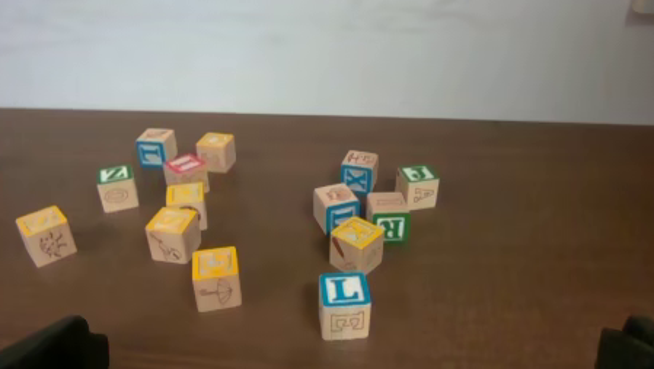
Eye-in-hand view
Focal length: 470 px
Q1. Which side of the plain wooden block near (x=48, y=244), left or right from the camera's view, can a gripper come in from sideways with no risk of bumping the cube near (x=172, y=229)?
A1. left

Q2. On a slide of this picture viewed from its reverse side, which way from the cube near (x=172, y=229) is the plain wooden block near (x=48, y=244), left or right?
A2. right

